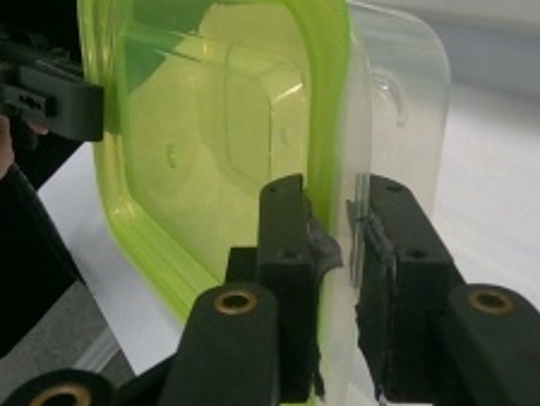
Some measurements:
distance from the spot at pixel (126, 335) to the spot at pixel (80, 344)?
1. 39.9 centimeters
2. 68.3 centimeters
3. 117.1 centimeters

3.

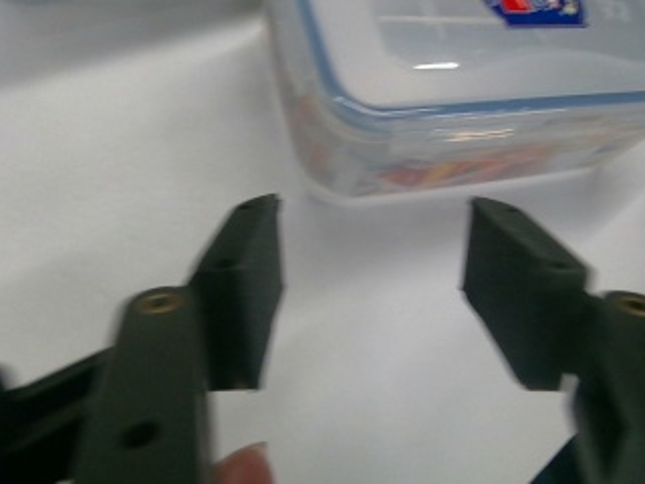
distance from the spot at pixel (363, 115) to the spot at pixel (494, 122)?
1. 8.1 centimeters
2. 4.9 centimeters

2.

